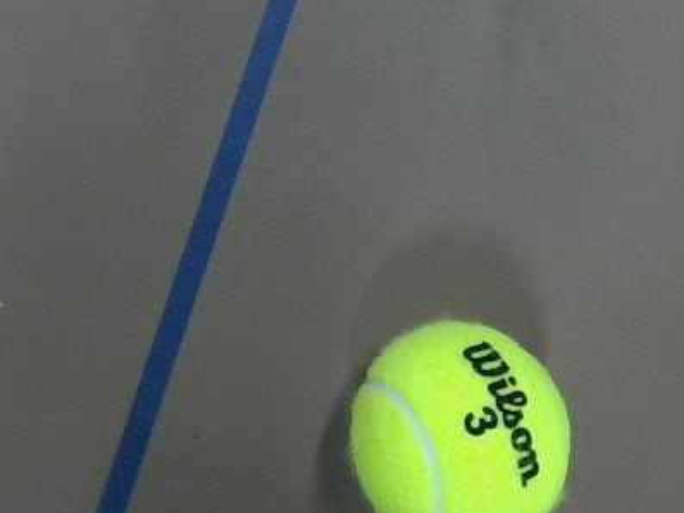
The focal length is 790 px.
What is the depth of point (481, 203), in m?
0.290
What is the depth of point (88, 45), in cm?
29.4
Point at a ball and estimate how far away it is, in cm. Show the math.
Position in the image: (459, 417)
Endpoints: (350, 438), (569, 438)
Apparent size = 569 − 350 = 219 px
Actual size ≈ 6.5 cm
Depth = focal length × actual size ÷ apparent size = 790 × 6.5 ÷ 219 = 23.4 cm
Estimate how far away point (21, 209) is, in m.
0.292
